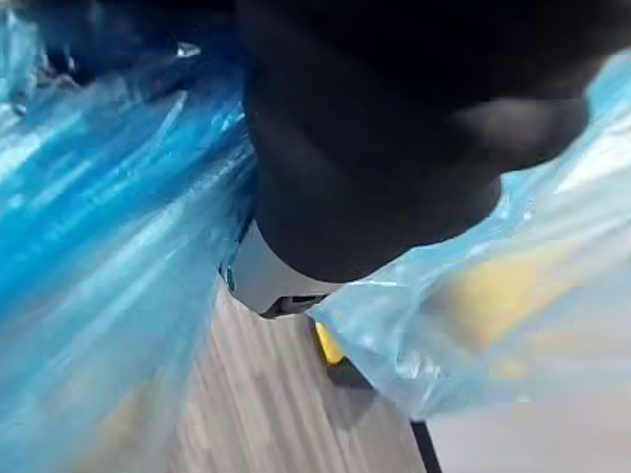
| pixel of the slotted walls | no slotted walls in this image |
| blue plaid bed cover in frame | no |
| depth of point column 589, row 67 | 0.05 metres |
